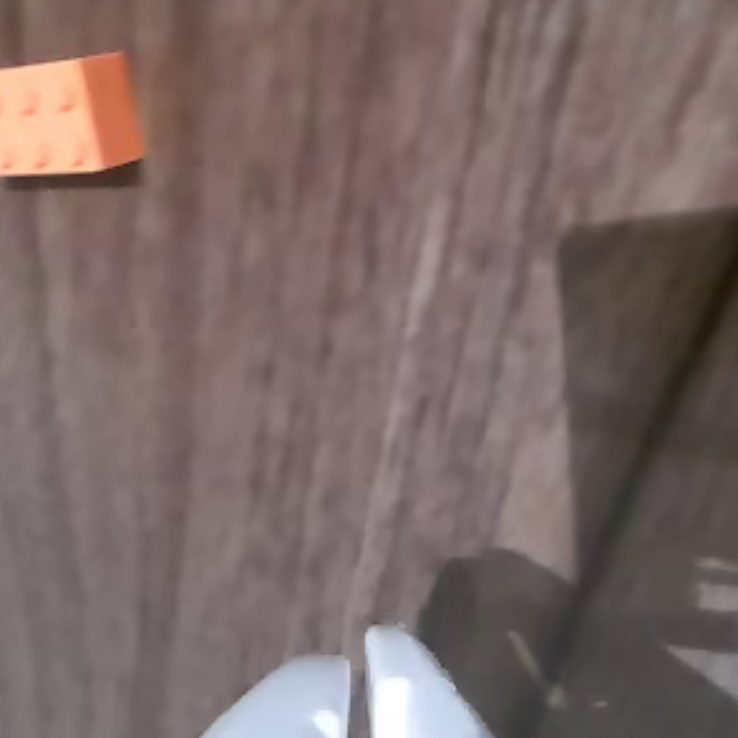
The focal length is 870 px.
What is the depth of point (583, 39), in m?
0.10
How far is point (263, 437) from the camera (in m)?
0.15
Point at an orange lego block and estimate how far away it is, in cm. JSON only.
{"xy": [59, 117], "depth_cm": 13.8}
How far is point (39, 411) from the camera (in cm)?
18.6
